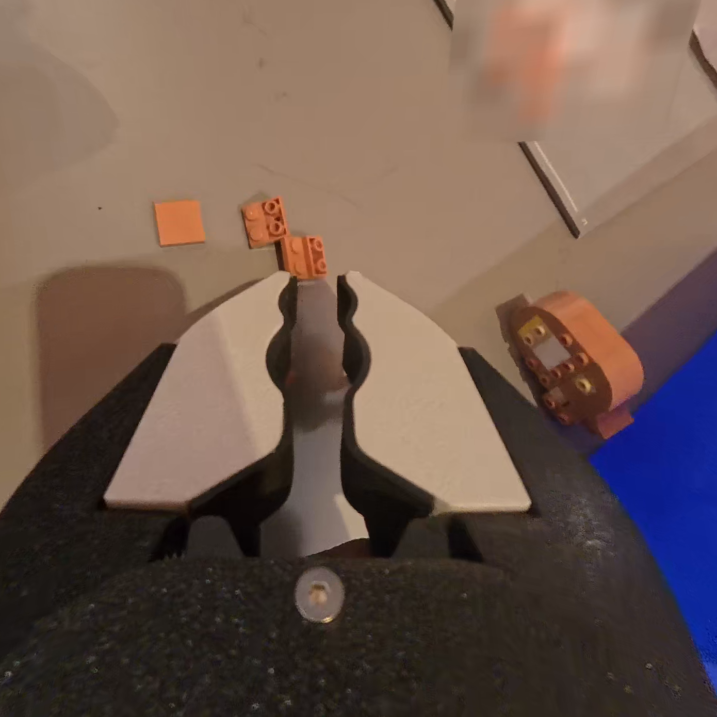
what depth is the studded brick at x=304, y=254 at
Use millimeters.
154 millimeters.
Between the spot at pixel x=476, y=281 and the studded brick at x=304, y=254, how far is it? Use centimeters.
7.8 centimeters.
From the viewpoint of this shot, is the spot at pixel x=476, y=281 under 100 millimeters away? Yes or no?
No.
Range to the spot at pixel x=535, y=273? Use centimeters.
19.4 centimeters.
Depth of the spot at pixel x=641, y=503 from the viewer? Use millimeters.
156 millimeters.
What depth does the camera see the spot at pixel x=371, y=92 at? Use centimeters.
17.0 centimeters.
